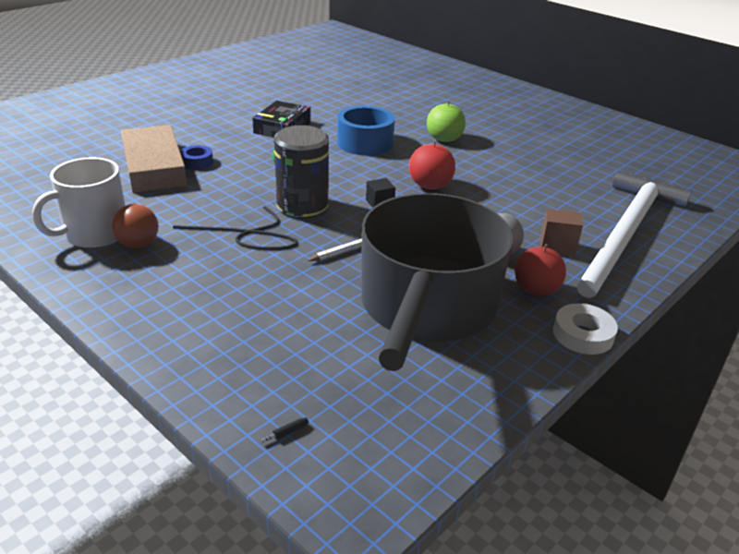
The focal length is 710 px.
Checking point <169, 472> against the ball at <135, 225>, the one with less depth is the ball at <135, 225>.
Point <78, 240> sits 0.907 m from the camera.
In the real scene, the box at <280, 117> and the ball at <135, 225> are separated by 0.409 m, point to point.
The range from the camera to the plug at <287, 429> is 0.663 m.
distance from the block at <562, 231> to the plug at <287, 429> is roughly 0.464 m
